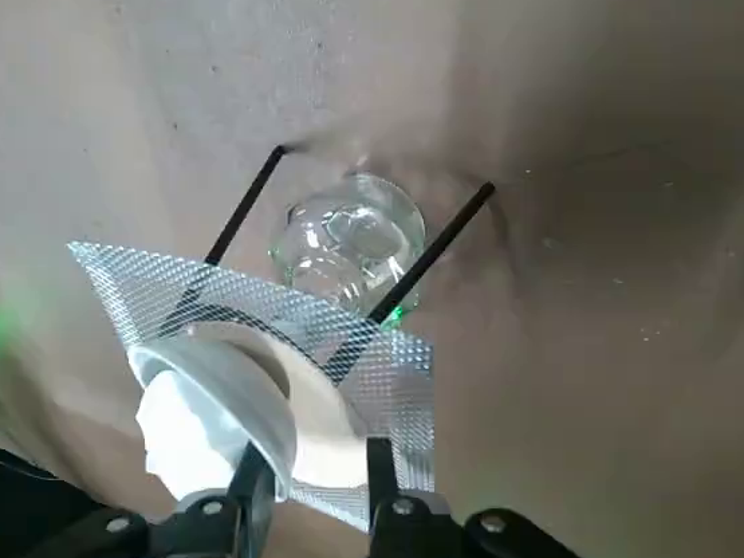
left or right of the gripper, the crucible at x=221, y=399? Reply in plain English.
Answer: In this image, the crucible at x=221, y=399 sits on the gripper's left.
